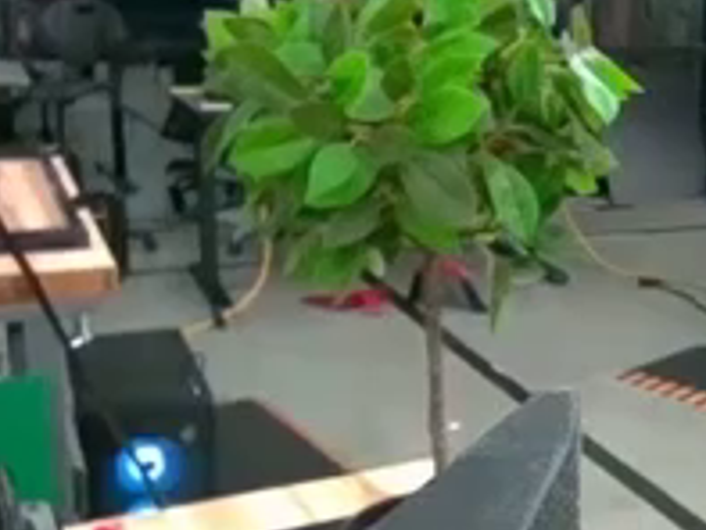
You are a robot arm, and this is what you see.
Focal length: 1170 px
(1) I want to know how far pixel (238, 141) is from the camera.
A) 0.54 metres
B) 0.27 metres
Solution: A) 0.54 metres
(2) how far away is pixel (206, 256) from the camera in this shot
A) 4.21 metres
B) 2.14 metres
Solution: A) 4.21 metres
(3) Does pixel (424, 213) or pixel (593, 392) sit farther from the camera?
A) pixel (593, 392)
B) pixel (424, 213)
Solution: A) pixel (593, 392)
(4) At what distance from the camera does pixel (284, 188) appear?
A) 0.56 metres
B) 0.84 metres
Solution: A) 0.56 metres
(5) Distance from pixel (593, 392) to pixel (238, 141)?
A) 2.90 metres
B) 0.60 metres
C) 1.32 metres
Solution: A) 2.90 metres
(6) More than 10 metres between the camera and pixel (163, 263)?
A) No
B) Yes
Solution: A) No
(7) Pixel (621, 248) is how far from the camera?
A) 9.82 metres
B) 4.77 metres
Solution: B) 4.77 metres
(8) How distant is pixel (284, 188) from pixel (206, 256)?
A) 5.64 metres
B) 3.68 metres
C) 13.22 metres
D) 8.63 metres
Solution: B) 3.68 metres
